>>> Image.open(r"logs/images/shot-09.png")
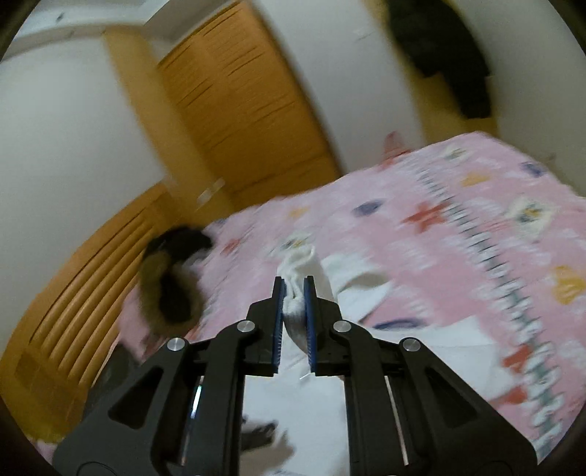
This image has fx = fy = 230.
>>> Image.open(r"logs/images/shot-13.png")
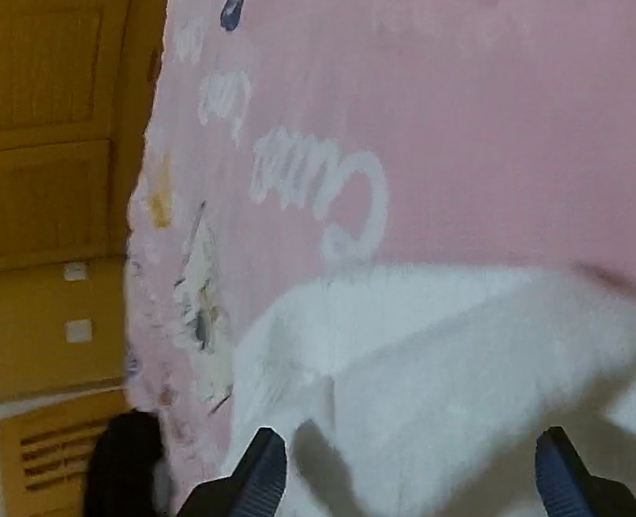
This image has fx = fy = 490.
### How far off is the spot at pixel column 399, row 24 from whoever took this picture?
166mm

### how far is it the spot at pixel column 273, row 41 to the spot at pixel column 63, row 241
1673mm

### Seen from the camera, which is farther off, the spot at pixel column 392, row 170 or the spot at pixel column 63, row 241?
The spot at pixel column 63, row 241

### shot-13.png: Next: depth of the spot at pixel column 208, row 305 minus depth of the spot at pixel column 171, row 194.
-136mm

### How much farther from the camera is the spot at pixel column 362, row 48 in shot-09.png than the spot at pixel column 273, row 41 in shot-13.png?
1048mm

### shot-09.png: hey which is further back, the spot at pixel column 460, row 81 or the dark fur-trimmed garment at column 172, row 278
The spot at pixel column 460, row 81

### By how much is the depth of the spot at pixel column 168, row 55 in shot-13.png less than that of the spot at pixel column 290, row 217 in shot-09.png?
518mm

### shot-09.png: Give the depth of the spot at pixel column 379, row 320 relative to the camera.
465mm

